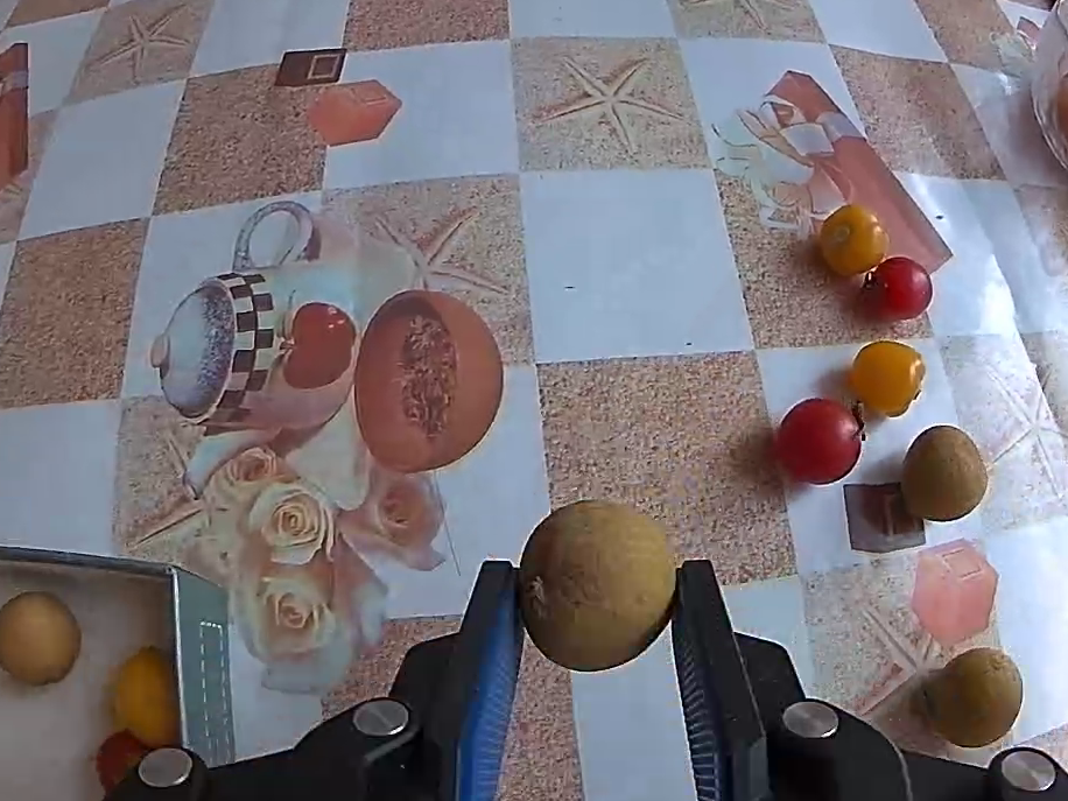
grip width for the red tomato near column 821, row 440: 0.02m
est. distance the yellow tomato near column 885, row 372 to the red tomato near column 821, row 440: 0.03m
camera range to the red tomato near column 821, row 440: 0.18m
